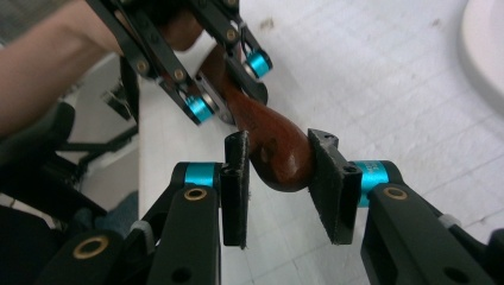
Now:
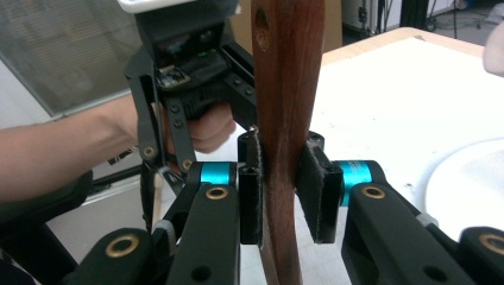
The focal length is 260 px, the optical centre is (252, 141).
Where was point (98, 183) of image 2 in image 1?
[119, 139]
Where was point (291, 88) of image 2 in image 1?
moved
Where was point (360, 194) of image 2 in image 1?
on the gripper
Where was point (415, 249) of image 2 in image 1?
on the gripper
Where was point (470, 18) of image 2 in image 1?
out of view
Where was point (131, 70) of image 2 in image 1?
moved
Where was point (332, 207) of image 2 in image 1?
on the gripper
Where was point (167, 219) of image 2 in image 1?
on the gripper
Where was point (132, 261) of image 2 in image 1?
on the gripper
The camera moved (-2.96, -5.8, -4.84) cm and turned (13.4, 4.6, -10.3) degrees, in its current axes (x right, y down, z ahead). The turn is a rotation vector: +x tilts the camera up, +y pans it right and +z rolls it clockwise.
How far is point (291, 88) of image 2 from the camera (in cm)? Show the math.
Same point in image 1: it moved, so can't triangulate
Depth by eye ≈ 7.8 cm
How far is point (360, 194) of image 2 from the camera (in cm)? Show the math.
Same point in image 1: it moves with the camera, so can't triangulate
Depth by eye ≈ 7.0 cm
